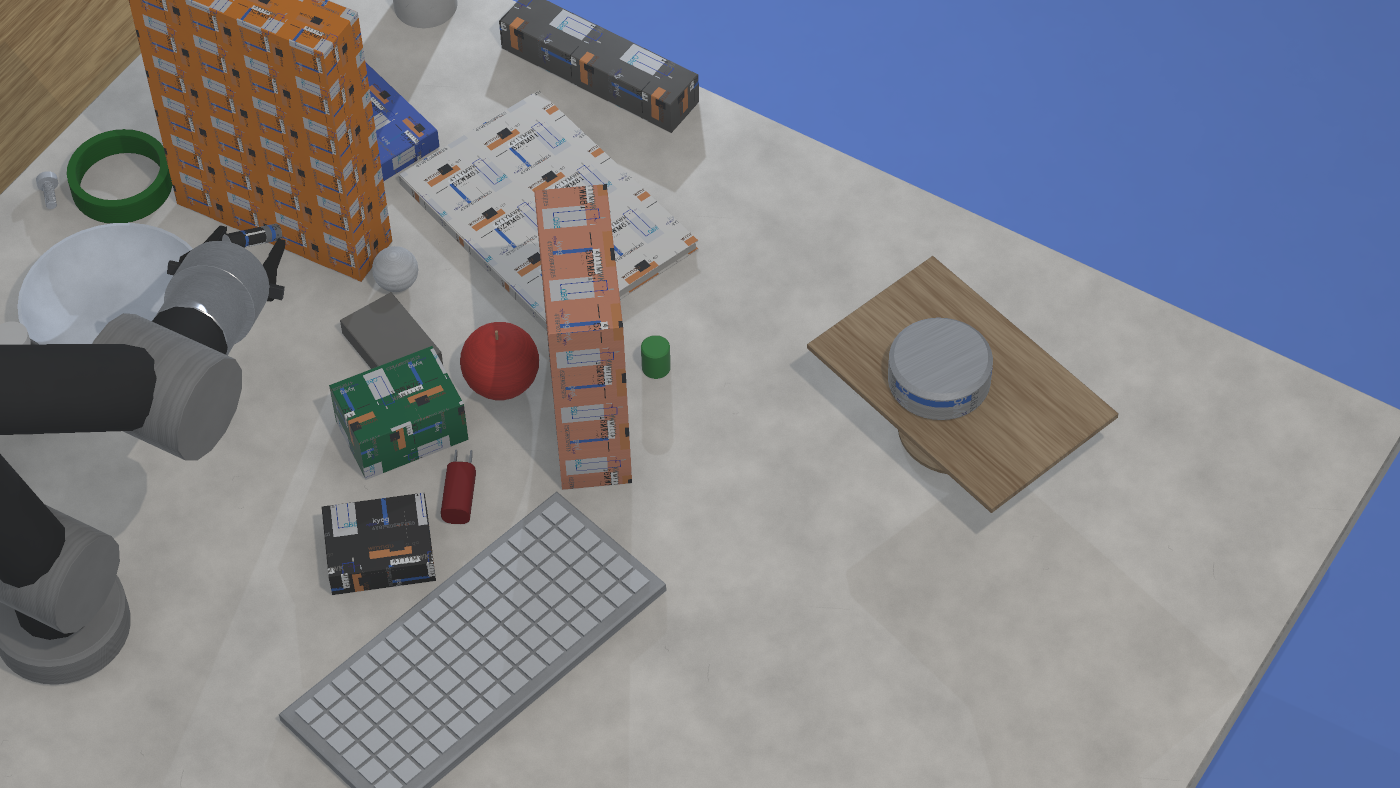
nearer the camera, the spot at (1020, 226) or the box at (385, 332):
the box at (385, 332)
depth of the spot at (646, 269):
2.67 m
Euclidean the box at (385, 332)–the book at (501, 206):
0.17 m
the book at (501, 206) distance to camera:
2.71 m
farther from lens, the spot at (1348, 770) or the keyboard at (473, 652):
the spot at (1348, 770)
